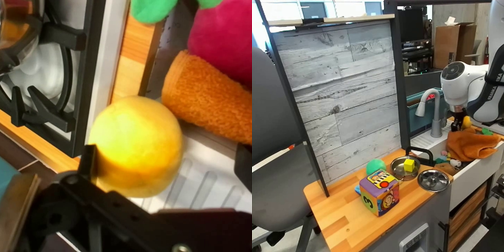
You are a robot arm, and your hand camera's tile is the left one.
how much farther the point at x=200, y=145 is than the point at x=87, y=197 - 7.7 centimetres
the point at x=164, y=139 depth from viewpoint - 14.2 centimetres
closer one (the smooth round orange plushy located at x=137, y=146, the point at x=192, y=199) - The smooth round orange plushy located at x=137, y=146
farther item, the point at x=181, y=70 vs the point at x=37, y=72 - The point at x=37, y=72
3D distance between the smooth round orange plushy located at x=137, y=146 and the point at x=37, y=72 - 12.0 centimetres
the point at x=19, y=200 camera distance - 9.7 centimetres
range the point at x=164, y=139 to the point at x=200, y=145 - 4.3 centimetres
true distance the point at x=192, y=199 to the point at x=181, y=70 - 10.2 centimetres
